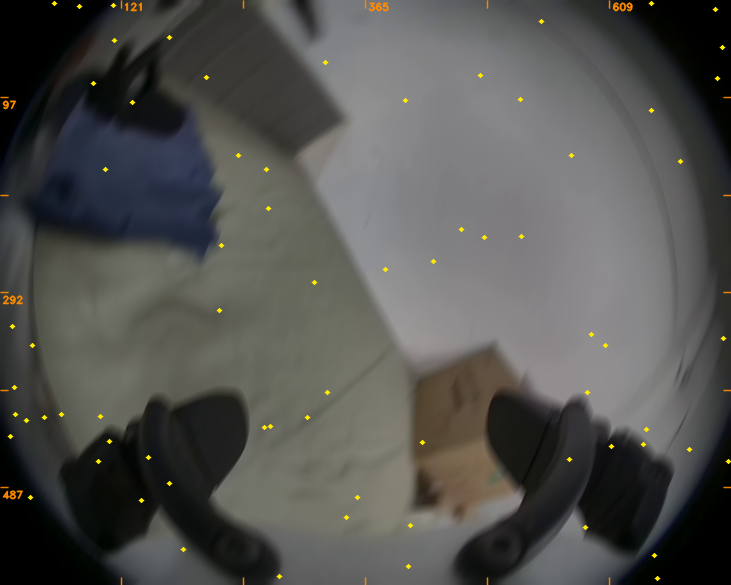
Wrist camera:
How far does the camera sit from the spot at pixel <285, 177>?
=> The spot at pixel <285, 177> sits about 79.0cm away.
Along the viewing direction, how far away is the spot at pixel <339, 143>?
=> 105.4cm.
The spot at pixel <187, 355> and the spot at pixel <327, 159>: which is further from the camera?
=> Looks like the spot at pixel <327, 159>.
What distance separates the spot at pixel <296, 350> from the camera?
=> Somewhere near 44.4cm.
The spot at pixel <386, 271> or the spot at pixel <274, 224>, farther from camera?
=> That's the spot at pixel <386, 271>.
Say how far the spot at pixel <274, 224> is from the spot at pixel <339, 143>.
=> Straight line: 82.4cm.
